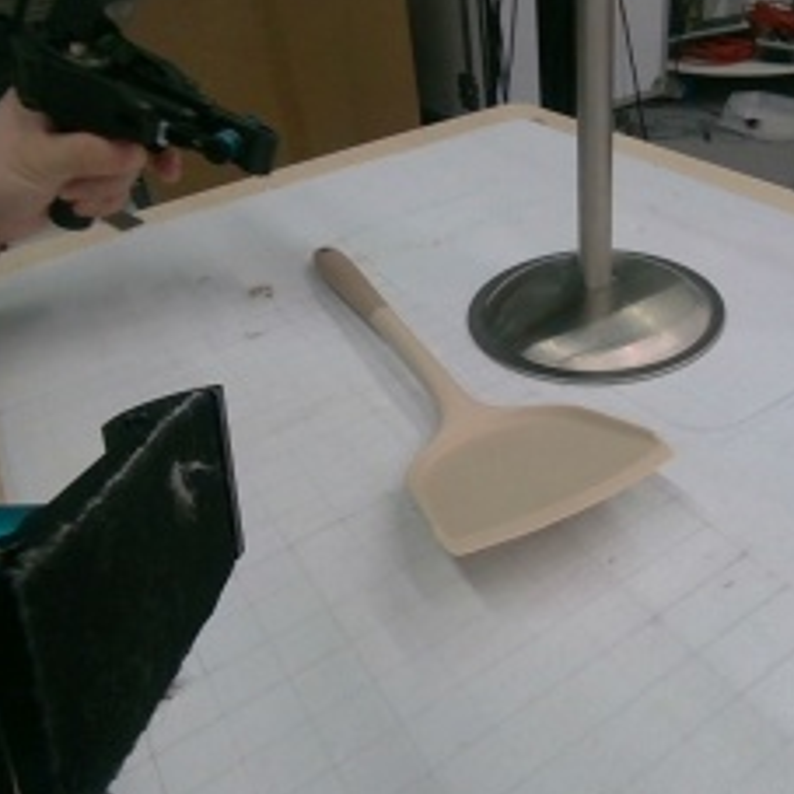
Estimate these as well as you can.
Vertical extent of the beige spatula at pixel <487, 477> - 0.03 m
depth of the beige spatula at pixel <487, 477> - 0.31 m
